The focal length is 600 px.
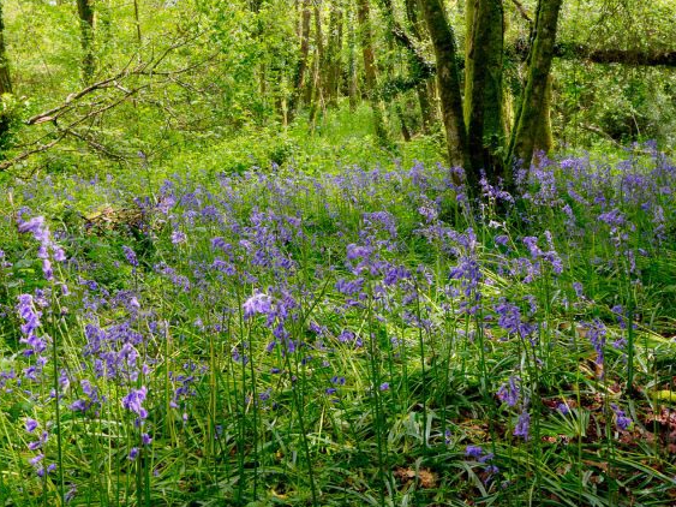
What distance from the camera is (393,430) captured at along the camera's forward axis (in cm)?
289

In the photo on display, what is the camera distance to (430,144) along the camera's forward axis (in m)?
13.1

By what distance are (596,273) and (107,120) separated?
11.7m

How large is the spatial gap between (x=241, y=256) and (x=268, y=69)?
52.4 ft

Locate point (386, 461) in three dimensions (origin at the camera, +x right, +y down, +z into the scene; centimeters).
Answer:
(19, 82, 242)

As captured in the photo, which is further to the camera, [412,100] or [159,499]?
[412,100]

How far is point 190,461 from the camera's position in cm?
278

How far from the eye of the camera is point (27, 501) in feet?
8.20

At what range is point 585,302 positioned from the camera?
12.3ft

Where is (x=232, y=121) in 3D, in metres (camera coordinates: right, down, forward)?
(-2.88, -3.58, 16.26)

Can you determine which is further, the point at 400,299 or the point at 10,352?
the point at 10,352

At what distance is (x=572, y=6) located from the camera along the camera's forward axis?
42.1ft

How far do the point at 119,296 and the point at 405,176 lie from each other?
602cm

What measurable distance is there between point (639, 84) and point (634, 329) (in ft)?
16.6

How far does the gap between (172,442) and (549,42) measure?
5254 mm

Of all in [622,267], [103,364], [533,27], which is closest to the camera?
[103,364]

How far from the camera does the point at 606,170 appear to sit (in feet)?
23.6

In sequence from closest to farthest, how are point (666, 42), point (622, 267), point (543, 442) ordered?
point (543, 442) < point (622, 267) < point (666, 42)

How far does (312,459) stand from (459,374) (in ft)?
3.03

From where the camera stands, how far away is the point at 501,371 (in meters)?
3.31

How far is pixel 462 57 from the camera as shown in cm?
985

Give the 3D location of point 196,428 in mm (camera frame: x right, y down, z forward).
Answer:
(-746, 917, 3190)

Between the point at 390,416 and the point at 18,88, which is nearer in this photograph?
the point at 390,416
